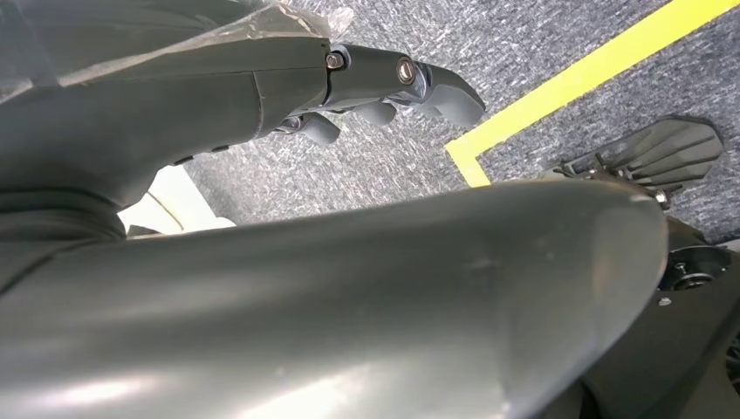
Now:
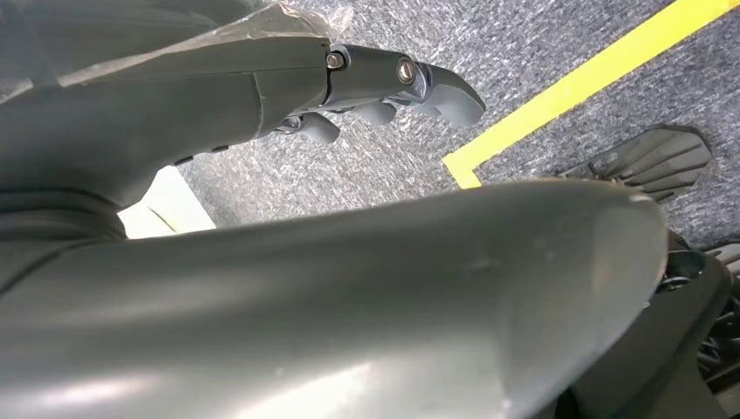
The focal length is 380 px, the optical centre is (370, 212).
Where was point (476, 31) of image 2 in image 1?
[485, 13]
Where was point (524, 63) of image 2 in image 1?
[533, 47]
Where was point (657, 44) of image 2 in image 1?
[674, 30]
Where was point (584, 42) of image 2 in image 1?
[598, 27]
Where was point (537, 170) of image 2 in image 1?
[543, 159]
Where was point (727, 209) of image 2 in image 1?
[735, 204]
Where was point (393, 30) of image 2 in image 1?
[398, 10]
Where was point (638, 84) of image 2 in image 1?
[652, 72]
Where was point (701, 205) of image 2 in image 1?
[709, 199]
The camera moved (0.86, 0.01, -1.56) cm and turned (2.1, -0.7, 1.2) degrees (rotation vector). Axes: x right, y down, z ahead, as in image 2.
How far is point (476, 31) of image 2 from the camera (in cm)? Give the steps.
Same point in image 1: (485, 13)
Lens distortion: small
With the camera's turn undone = (485, 13) rotated by (-2.1, 0.7, -1.2) degrees = (484, 27)
Disparity in x = 484 - 476 = 8 px, too small to triangulate
Estimated depth ≈ 64.8 cm
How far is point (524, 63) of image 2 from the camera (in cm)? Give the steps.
Same point in image 1: (533, 47)
Lens distortion: small
With the camera's turn undone = (533, 47) rotated by (-2.1, 0.7, -1.2) degrees = (533, 59)
Disparity in x = 533 - 524 = 9 px, too small to triangulate
Estimated depth ≈ 62.6 cm
